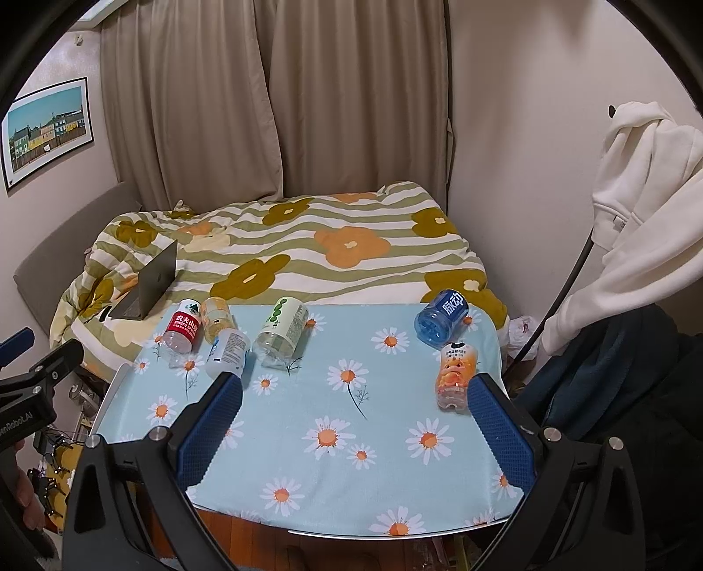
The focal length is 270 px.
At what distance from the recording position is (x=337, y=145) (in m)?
1.399

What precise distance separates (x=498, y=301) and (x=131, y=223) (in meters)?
1.700

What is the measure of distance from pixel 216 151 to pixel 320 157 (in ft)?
2.111

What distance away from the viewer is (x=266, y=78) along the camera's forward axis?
1.048m

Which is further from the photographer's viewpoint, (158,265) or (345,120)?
(345,120)

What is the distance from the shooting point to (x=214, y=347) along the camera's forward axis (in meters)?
0.381

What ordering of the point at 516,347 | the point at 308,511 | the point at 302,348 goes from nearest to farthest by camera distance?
the point at 308,511 → the point at 302,348 → the point at 516,347

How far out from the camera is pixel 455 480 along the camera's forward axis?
26.6 centimetres

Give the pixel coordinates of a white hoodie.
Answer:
(637, 185)

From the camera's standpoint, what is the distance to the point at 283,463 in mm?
298

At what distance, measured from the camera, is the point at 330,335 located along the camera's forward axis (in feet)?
1.538

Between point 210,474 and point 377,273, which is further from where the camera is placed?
point 377,273

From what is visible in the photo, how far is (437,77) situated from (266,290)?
56.83 inches

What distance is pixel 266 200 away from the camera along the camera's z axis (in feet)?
4.835

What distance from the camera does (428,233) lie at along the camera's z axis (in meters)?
1.061

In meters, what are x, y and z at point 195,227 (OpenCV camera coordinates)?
(-0.840, -0.384, 1.237)

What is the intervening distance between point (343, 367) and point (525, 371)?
2.388 ft

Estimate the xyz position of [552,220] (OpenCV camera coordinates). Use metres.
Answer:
(0.605, -0.237, 0.627)
